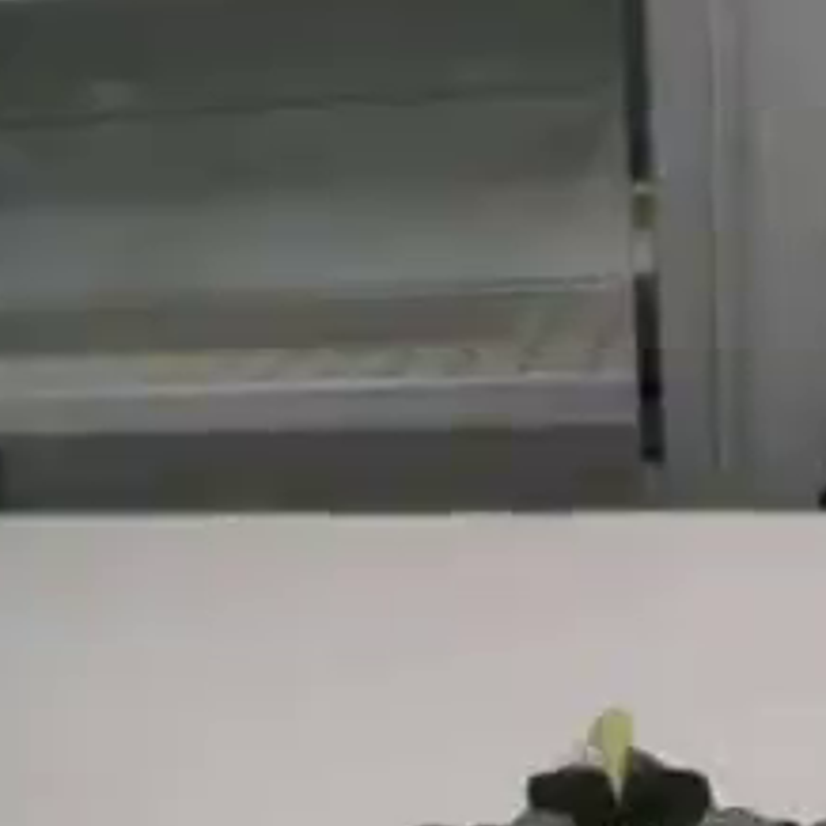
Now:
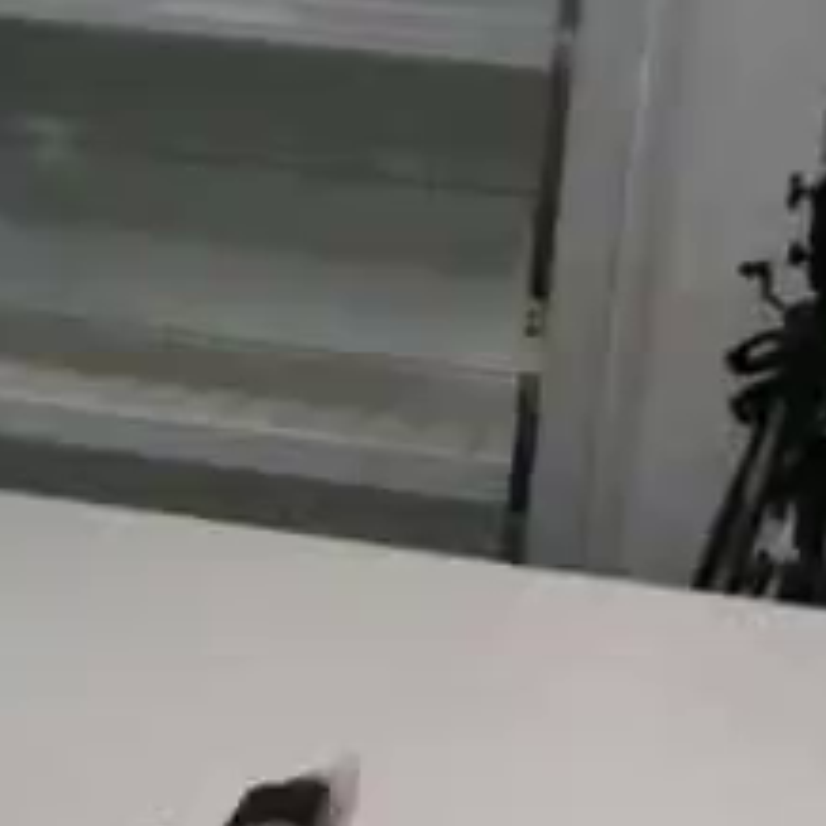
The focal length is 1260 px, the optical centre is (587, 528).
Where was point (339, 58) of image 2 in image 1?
out of view
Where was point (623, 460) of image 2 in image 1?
[748, 347]
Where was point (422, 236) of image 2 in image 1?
[503, 148]
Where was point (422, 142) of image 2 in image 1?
[486, 46]
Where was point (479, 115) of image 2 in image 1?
[542, 6]
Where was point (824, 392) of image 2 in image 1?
out of view
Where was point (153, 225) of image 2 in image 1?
[227, 186]
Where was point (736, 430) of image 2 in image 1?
out of view
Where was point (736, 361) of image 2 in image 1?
out of view
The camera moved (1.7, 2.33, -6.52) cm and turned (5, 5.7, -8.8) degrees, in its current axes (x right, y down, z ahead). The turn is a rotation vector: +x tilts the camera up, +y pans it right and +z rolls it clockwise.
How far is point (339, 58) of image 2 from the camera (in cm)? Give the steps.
Match in image 1: out of view, so can't triangulate
Depth ≈ 137.9 cm
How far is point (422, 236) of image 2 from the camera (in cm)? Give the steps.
Match in image 1: (503, 148)
Lens distortion: small
Without the rotation = (503, 148) rotated by (-5, -5.7, 8.8) degrees = (430, 244)
Disparity in x = 430 − 422 = 8 px, too small to triangulate
Depth ≈ 141.2 cm
